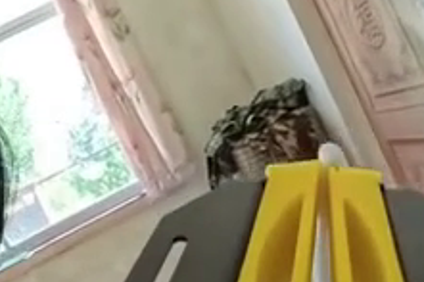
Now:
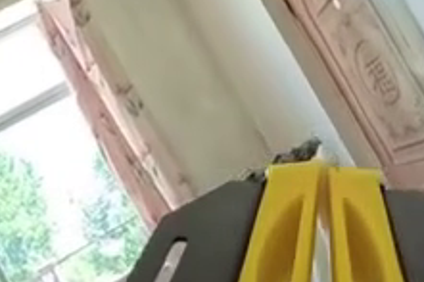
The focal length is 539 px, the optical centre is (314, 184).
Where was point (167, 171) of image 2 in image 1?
[149, 98]
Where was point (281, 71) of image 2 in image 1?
[270, 7]
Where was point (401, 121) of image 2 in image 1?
[385, 68]
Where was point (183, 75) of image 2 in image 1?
[173, 3]
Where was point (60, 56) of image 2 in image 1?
out of view
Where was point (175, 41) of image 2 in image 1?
out of view
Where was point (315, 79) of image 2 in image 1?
[304, 18]
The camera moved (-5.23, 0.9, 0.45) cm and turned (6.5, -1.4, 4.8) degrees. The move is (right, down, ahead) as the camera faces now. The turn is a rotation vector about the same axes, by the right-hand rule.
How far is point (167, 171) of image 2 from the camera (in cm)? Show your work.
In image 1: (149, 98)
Lens distortion: too large to triangulate
Depth ≈ 365.8 cm
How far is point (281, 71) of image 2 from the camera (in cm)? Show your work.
In image 1: (270, 7)
Lens distortion: too large to triangulate
Depth ≈ 321.9 cm
